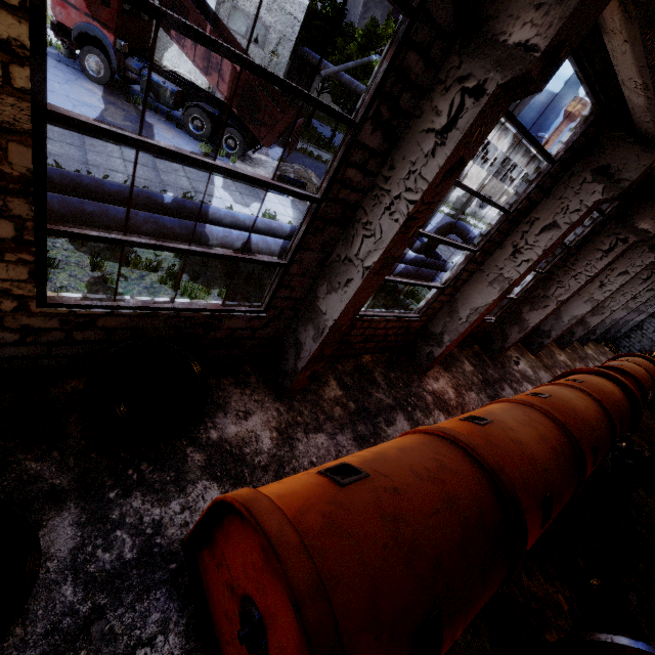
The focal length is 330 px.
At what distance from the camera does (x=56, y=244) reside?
6.77 metres

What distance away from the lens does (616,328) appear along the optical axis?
75.6 ft

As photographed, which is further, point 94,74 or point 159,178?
point 94,74

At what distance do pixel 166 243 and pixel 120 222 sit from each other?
3544 mm

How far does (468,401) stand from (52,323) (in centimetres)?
954

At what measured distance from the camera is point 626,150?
589 centimetres

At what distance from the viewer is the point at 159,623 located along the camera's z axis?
3.39 metres

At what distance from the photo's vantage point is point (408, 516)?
10.1 ft

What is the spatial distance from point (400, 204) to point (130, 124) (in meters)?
13.7

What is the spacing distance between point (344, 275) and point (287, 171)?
13.3 metres

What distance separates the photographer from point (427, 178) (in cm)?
387

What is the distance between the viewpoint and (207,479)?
4586 mm

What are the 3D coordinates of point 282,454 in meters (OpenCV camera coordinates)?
(-0.73, 2.10, 5.40)

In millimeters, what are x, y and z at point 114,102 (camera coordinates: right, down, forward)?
(-8796, -9260, 13500)

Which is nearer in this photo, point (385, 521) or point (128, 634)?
point (385, 521)

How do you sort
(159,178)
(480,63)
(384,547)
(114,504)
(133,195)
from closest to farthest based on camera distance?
(384,547), (480,63), (114,504), (133,195), (159,178)

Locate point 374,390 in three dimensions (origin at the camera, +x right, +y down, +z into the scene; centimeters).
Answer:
(110, 149, 774)

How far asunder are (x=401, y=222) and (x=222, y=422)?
4.03 meters

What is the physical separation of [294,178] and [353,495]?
15.0 metres

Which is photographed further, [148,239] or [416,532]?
[148,239]

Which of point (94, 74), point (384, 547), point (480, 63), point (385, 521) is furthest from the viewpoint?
point (94, 74)

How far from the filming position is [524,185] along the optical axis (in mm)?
6602

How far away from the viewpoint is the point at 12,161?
8.66 feet
